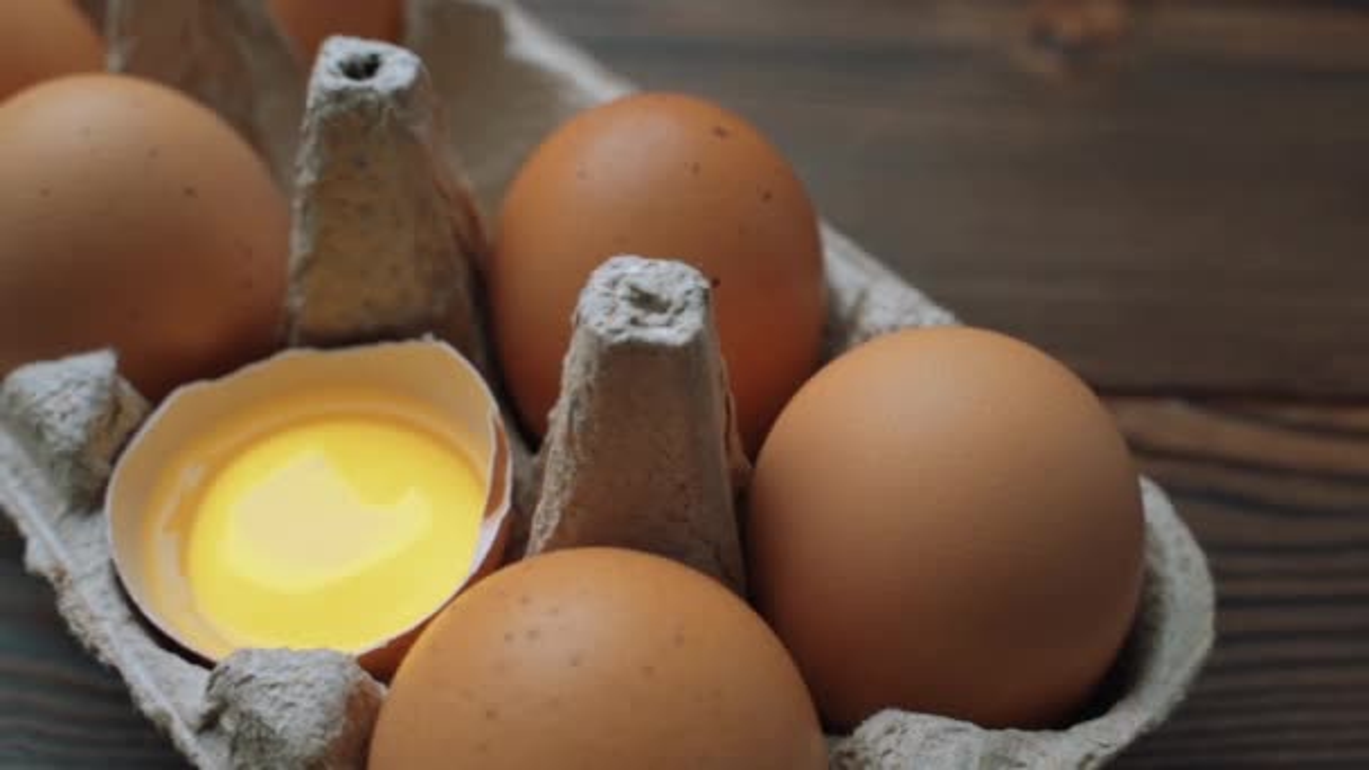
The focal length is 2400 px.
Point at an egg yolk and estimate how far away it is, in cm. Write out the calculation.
Location: (325, 532)
Edges: (154, 572), (482, 496)
Size in pixels = sqrt((482 - 154)^2 + (572 - 496)^2) = 337 px
Physical size: about 3.7 cm
Distance from the camera = focal length * physical size / size in pixels = 2400 * 3.7 / 337 = 26.4 cm
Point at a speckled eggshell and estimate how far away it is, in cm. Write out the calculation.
Location: (946, 532)
Edges: (834, 365), (1072, 712)
Size in pixels = sqrt((1072 - 834)^2 + (712 - 365)^2) = 421 px
Physical size: about 4.2 cm
Distance from the camera = focal length * physical size / size in pixels = 2400 * 4.2 / 421 = 23.9 cm
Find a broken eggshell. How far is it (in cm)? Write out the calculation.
Location: (278, 381)
Edges: (111, 521), (494, 404)
Size in pixels = sqrt((494 - 111)^2 + (521 - 404)^2) = 400 px
Physical size: about 4.6 cm
Distance from the camera = focal length * physical size / size in pixels = 2400 * 4.6 / 400 = 27.6 cm
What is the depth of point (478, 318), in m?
0.291
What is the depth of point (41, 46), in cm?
30.0
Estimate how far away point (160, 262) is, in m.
0.268
